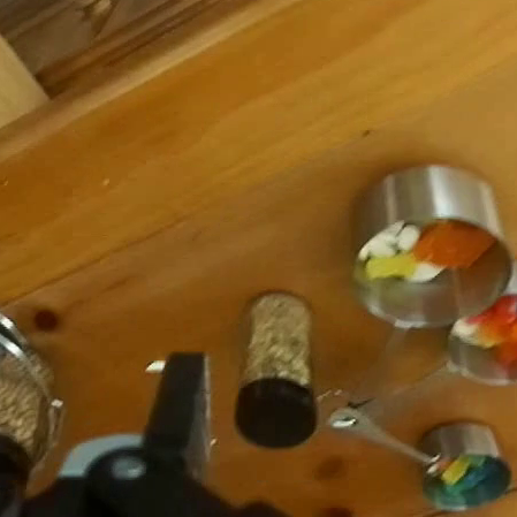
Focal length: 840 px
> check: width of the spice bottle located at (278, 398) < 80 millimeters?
Yes
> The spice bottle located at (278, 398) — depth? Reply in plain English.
Depth: 437 millimeters.
